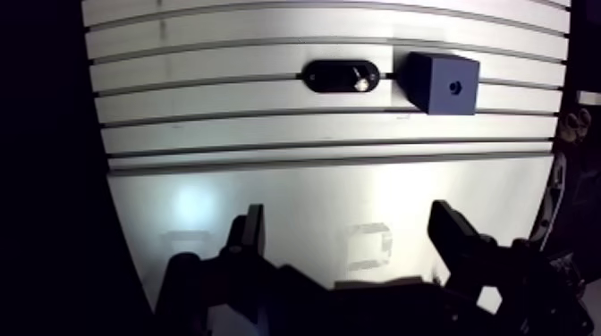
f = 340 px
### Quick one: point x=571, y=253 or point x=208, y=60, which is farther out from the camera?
It would be point x=571, y=253.

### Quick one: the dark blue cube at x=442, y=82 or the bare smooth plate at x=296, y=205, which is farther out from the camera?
It would be the bare smooth plate.

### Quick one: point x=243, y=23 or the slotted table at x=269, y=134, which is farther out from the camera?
It would be the slotted table at x=269, y=134.

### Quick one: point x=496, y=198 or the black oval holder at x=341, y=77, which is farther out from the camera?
It would be point x=496, y=198.

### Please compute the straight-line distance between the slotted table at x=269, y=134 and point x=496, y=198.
Straight line: 42.7 centimetres.

